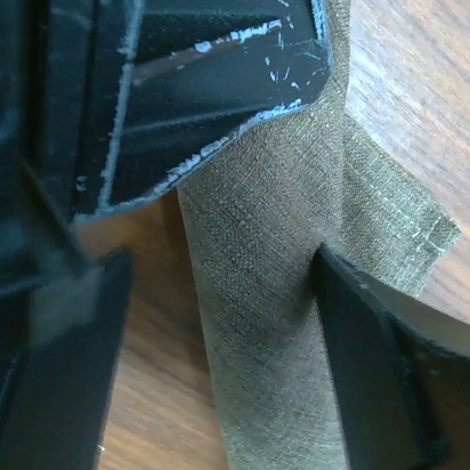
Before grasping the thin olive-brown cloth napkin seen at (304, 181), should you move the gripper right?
Yes
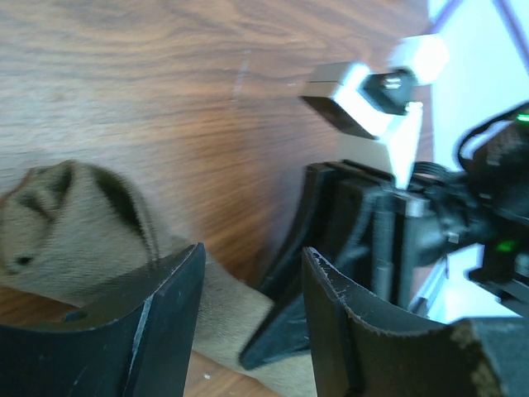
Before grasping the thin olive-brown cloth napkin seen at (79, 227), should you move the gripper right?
No
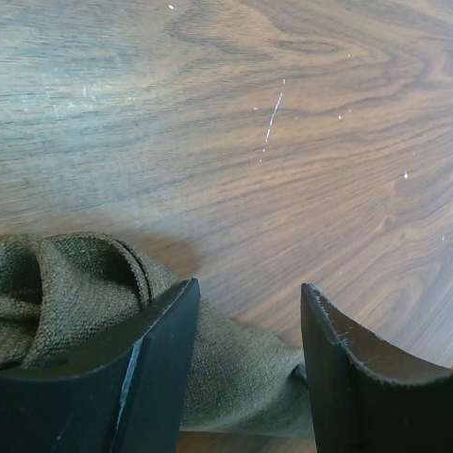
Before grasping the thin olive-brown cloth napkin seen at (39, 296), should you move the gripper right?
No
